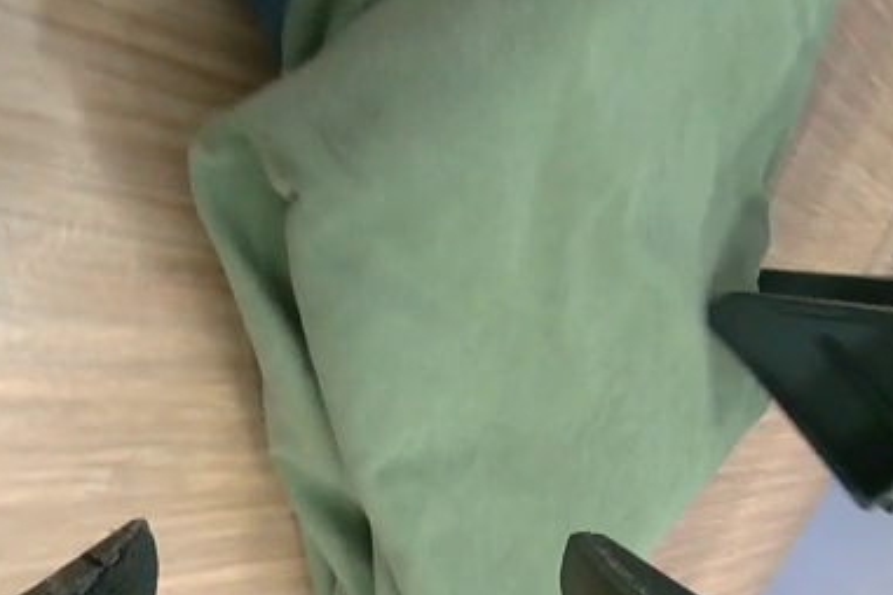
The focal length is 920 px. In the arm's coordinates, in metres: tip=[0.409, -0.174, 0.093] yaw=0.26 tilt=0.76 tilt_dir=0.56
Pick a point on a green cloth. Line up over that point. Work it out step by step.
Green cloth: pixel (481, 214)
Going straight down, the gripper lands at: (109, 341)
Gap right in the image ≈ 0.071 m
Gap up in the image ≈ 0.021 m
Image right, in the arm's axes = (cos(yaw), sin(yaw)) = (cos(0.26), sin(0.26)) = (0.966, 0.257)
Image up, in the arm's axes = (-sin(yaw), cos(yaw)) = (-0.257, 0.966)
Move = gap right · image right + gap up · image up = 0.071 · (0.966, 0.257) + 0.021 · (-0.257, 0.966) = (0.063, 0.039) m
New position = tip + move = (0.409, -0.174) + (0.063, 0.039) = (0.472, -0.135) m
Distance to move = √(0.063² + 0.039²) = 0.074 m
Lined up to begin with (within 0.02 m)? 0.074 ≥ 0.02, so no
